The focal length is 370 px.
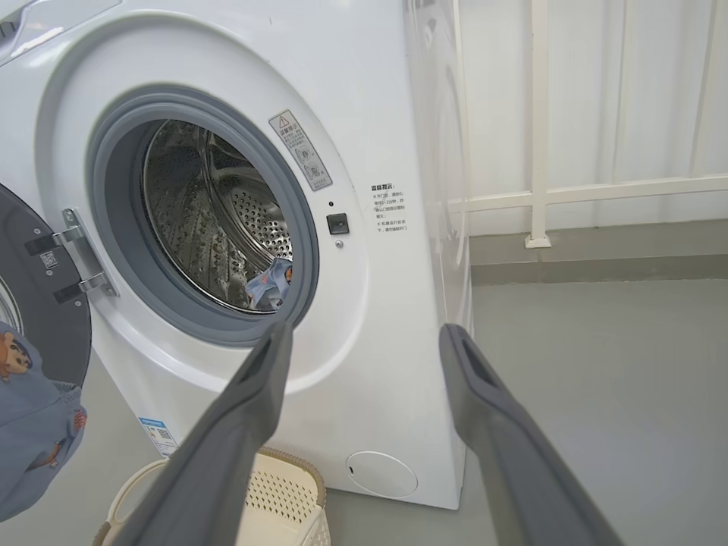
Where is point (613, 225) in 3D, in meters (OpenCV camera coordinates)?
(0.779, -0.149, 1.166)

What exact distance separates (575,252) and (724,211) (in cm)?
43.9

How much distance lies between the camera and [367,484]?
58.5 cm

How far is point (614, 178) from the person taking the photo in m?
1.051

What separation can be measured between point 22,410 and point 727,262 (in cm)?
135.1

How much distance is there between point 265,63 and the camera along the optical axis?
0.348 metres

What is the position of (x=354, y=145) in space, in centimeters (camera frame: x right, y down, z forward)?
(-0.9, -11.9, 34.4)

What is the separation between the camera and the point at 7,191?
18.08 inches

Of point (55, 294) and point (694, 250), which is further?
point (694, 250)

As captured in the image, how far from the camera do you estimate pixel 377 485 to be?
58.0 centimetres

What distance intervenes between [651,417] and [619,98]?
789mm

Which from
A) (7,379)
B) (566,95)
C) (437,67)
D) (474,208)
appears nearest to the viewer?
(7,379)

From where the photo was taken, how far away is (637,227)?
113.8 centimetres

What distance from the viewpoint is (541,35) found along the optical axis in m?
0.906

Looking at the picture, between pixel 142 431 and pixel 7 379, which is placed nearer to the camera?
pixel 7 379

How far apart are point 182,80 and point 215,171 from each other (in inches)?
18.13

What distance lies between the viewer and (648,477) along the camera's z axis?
1.825ft

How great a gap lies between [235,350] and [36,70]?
43.7cm

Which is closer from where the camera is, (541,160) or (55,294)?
(55,294)

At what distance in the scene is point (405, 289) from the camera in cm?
39.9

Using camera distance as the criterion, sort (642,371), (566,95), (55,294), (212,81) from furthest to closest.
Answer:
(566,95)
(642,371)
(55,294)
(212,81)

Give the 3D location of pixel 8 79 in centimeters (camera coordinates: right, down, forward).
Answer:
(-44.9, -24.5, 43.3)

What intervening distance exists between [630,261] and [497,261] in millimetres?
337
